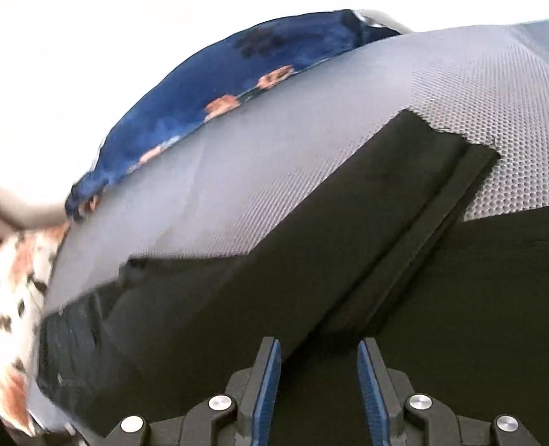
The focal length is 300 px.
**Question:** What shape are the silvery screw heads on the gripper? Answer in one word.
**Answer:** Round

**Question:** How far is the spot at <379, 287> from me, looking through this camera, in centimeters? Digits only.
**Answer:** 18.3

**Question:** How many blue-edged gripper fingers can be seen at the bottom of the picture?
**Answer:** Two fingers

**Question:** Farther one, the spot at <142, 279> or the grey dotted mattress at <537, 99>?
**Answer:** spot at <142, 279>

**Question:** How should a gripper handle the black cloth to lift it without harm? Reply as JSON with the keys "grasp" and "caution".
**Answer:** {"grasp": "pinch a raised fold or a loose edge of the cloth", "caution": "lift slowly so the soft fabric doesn't snag or drag other things along"}

**Question:** In this image, which is closer: the spot at <161, 176> or the spot at <349, 286>?
**Answer:** spot at <349, 286>

**Question:** How far back from the lens is the spot at <496, 164>, in centimeters? Digits only.
**Answer:** 20.0

